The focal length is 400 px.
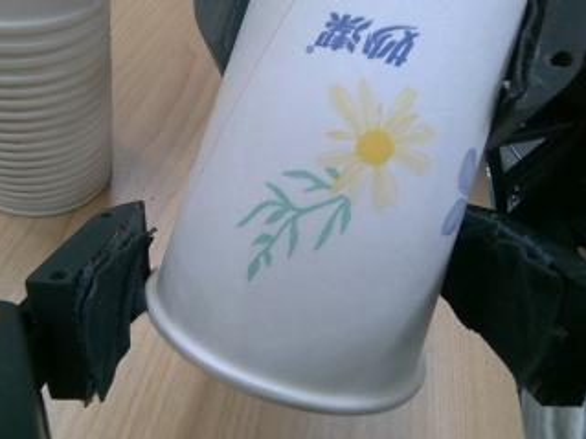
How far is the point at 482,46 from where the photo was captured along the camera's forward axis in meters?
0.076

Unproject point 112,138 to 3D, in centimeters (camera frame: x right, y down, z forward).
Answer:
(-10.5, -4.7, 22.3)

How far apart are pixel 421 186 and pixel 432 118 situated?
0.035 feet

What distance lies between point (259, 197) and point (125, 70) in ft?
0.758

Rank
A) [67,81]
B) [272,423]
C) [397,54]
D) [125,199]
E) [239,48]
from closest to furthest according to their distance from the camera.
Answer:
[397,54], [239,48], [67,81], [272,423], [125,199]

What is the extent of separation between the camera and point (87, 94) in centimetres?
14.7

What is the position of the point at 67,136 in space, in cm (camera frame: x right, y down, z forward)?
(-9.2, -3.4, 15.4)

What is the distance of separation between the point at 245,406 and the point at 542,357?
0.129 metres

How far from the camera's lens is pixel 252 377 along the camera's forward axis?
74 millimetres

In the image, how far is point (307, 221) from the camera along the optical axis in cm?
6.3

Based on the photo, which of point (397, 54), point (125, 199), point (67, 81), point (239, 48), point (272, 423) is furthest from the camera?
point (125, 199)

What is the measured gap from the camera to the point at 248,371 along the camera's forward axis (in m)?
0.074

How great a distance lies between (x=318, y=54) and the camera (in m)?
0.068

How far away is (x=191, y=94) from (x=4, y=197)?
0.136 metres

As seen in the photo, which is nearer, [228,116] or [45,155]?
[228,116]

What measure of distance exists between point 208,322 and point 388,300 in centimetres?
3.5

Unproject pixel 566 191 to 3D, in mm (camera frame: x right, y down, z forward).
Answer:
(242, -24, 378)

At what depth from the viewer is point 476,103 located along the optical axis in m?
0.079

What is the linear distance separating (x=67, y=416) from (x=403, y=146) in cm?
15.8

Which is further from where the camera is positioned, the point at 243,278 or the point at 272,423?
the point at 272,423

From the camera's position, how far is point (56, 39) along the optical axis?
0.121 m

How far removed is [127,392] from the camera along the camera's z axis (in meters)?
0.157

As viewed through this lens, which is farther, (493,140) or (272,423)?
(272,423)
